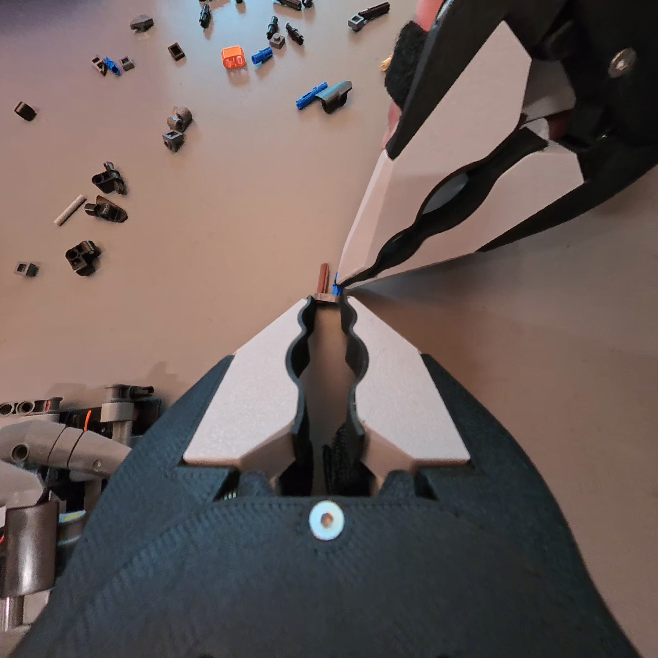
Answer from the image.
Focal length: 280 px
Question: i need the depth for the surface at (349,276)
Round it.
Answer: 14 centimeters.

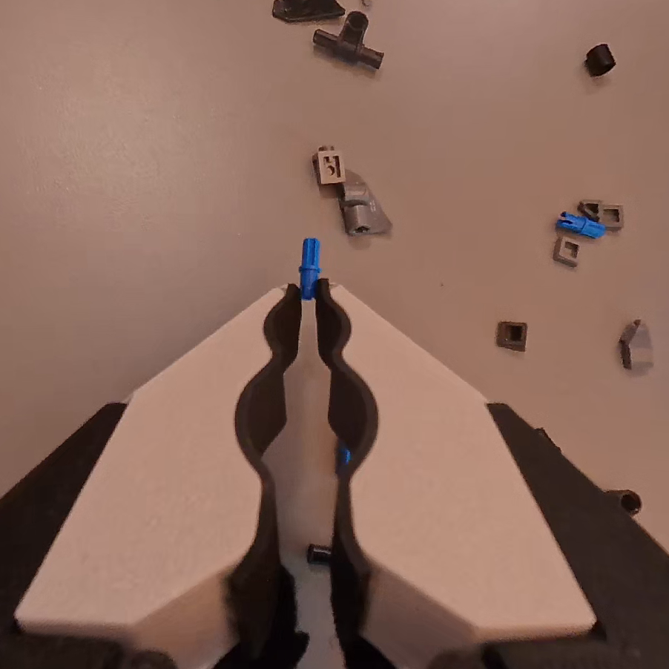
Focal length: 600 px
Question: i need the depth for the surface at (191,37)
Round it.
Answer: 19 centimeters.

